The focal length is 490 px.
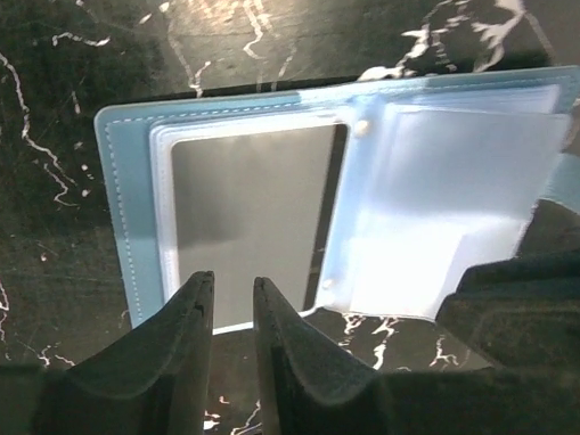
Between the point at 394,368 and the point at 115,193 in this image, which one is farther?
the point at 394,368

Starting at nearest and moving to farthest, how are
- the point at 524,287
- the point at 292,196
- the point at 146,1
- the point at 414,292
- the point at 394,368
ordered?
the point at 146,1, the point at 524,287, the point at 292,196, the point at 414,292, the point at 394,368

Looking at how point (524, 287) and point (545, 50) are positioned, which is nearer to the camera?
point (524, 287)

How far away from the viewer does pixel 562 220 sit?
0.246 meters

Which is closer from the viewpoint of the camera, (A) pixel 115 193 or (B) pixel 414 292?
(A) pixel 115 193

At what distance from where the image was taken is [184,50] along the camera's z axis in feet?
0.420

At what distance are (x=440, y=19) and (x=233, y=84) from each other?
0.065 m

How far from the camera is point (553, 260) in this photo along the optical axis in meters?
0.141

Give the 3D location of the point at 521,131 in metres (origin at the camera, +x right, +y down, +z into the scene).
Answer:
(0.075, -0.028, 0.170)

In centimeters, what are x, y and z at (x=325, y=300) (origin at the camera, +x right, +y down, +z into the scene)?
(1.4, 3.4, 20.3)

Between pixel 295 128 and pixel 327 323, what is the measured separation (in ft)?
0.373

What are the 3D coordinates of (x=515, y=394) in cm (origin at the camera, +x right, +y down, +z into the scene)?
(1.5, 1.2, 3.4)

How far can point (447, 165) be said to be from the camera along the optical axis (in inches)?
6.79

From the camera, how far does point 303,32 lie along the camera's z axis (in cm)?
13.7

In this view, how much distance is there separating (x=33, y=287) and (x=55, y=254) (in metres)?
0.017

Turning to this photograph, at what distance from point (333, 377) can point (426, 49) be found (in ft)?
0.380

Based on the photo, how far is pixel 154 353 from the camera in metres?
0.083

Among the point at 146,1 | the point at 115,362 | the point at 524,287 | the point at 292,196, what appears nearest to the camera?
the point at 115,362

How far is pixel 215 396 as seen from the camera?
9.58 inches

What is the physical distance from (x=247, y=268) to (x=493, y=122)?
3.79 inches

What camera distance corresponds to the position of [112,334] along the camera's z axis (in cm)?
18.8

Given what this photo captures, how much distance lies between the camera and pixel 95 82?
0.124 m

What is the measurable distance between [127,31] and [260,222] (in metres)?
0.076
